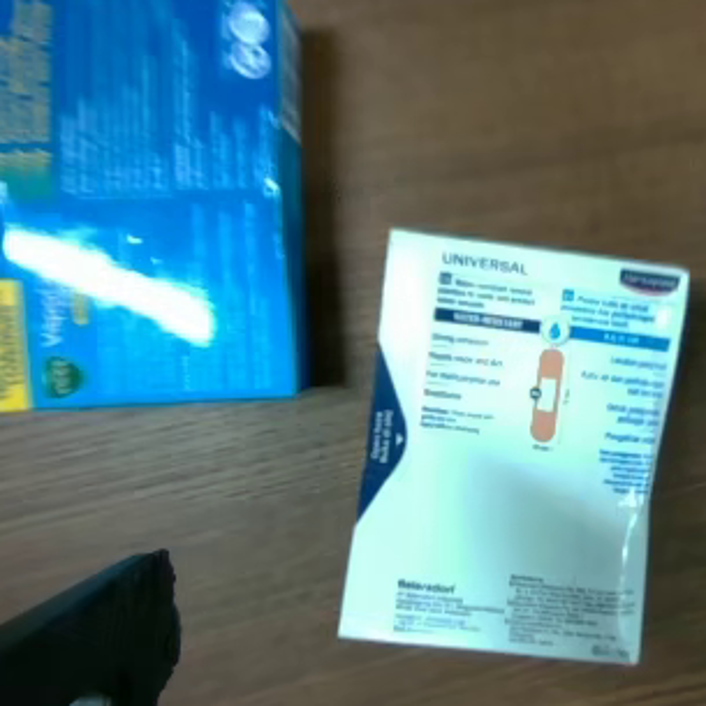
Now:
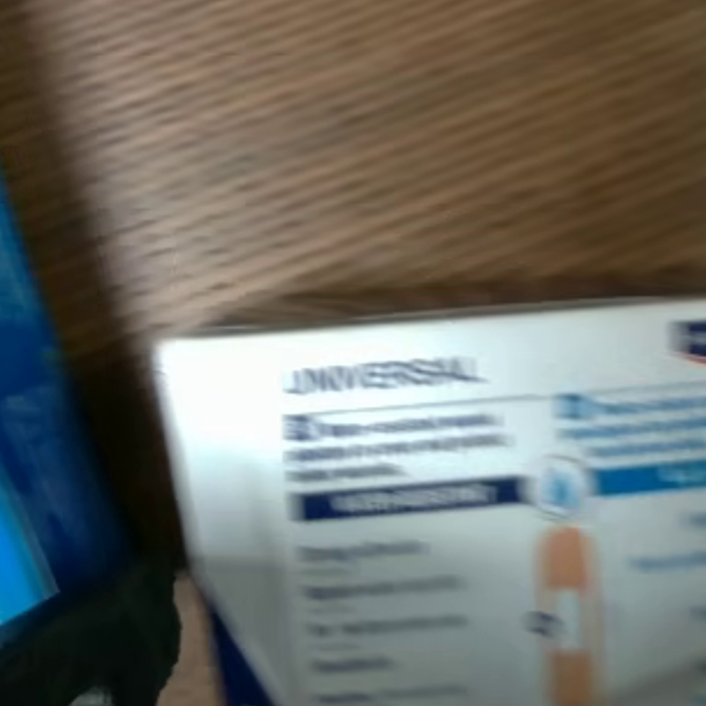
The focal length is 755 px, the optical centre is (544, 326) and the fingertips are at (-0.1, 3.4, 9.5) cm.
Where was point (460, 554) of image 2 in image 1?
[504, 350]
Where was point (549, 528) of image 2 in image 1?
[548, 348]
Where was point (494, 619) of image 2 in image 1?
[514, 386]
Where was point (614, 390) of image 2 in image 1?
[589, 292]
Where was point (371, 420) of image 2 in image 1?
[479, 282]
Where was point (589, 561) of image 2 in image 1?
[562, 367]
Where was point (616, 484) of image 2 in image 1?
[581, 334]
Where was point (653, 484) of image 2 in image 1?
[599, 338]
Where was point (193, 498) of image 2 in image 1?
[388, 300]
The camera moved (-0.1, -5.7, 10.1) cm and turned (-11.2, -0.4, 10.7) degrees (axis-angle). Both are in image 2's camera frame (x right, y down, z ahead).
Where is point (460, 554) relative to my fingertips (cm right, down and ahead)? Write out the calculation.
Match in image 1: (504, 350)
Lens distortion: small
Corrected for the turn = (504, 350) rotated by (11.2, 0.4, -10.7) degrees = (500, 209)
Parallax in y = 209 - 554 = -345 px
Pixels from centre = 209 - 326 = -117 px
Depth = (focal length * move down - pixels from centre * move ahead) / parallax = (755 * (-5.7) - (-117) * 10.1) / (-345) = (-4303.5 - (-1181.7)) / (-345) = -3121.8 / (-345) = 9.0 cm
Right of the camera = (x - centre x) * depth / focal length = (460 - 544) * 9.0 / 755 = -1.0 cm
Down from the camera = (y - centre y) * depth / focal length = (554 - 326) * 9.0 / 755 = 2.7 cm
From the fingertips = (right, down, depth) - fingertips = (-1.0, 2.7, 9.0) - (-0.1, 3.4, 9.5) = (-0.9, -0.7, -0.5) cm
Between the fingers? yes
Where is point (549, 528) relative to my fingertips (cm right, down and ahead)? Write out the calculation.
Match in image 1: (548, 348)
Lens distortion: small
Corrected for the turn = (548, 348) rotated by (11.2, 0.4, -10.7) degrees = (544, 198)
Parallax in y = 198 - 528 = -330 px
Pixels from centre = 198 - 326 = -128 px
Depth = (focal length * move down - pixels from centre * move ahead) / parallax = (755 * (-5.7) - (-128) * 10.1) / (-330) = (-4303.5 - (-1292.8)) / (-330) = -3010.7 / (-330) = 9.1 cm
Right of the camera = (x - centre x) * depth / focal length = (549 - 544) * 9.1 / 755 = 0.1 cm
Down from the camera = (y - centre y) * depth / focal length = (528 - 326) * 9.1 / 755 = 2.4 cm
From the fingertips = (right, down, depth) - fingertips = (0.1, 2.4, 9.1) - (-0.1, 3.4, 9.5) = (0.2, -1.0, -0.4) cm
Between the fingers? yes
